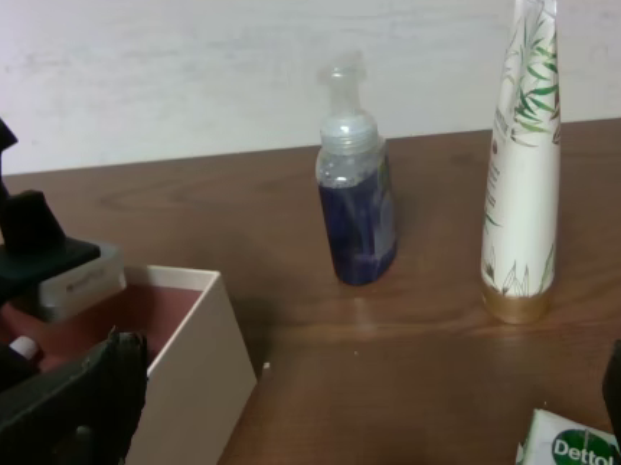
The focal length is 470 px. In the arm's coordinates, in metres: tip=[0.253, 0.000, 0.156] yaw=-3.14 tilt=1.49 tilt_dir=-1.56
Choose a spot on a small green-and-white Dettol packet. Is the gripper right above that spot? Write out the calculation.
Small green-and-white Dettol packet: pixel (565, 442)
Going straight down, the gripper lands: below the image
Offset right in the image ≈ 0.070 m
Offset up in the image ≈ 0.069 m
Image right, in the arm's axes = (cos(yaw), sin(yaw)) = (cos(-3.14), sin(-3.14)) = (-1.000, -0.002)
Image up, in the arm's axes = (-sin(yaw), cos(yaw)) = (0.002, -1.000)
Move = offset right · image right + offset up · image up = 0.070 · (-1.000, -0.002) + 0.069 · (0.002, -1.000) = (-0.070, -0.069) m
New position = tip + move = (0.253, 0.000) + (-0.070, -0.069) = (0.183, -0.069) m
Distance to move = √((-0.070)² + (-0.069)²) = 0.098 m
Lined up (within 0.02 m)? 0.098 ≥ 0.02, so no
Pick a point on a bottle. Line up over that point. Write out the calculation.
Bottle: pixel (353, 167)
Going straight down, the gripper lands: below the image
Offset right in the image ≈ -0.024 m
Offset up in the image ≈ 0.231 m
Image right, in the arm's axes = (cos(yaw), sin(yaw)) = (cos(-3.14), sin(-3.14)) = (-1.000, -0.002)
Image up, in the arm's axes = (-sin(yaw), cos(yaw)) = (0.002, -1.000)
Move = offset right · image right + offset up · image up = -0.024 · (-1.000, -0.002) + 0.231 · (0.002, -1.000) = (0.024, -0.231) m
New position = tip + move = (0.253, 0.000) + (0.024, -0.231) = (0.277, -0.231) m
Distance to move = √(0.024² + (-0.231)²) = 0.232 m
Already lined up (within 0.02 m)? 0.232 ≥ 0.02, so no
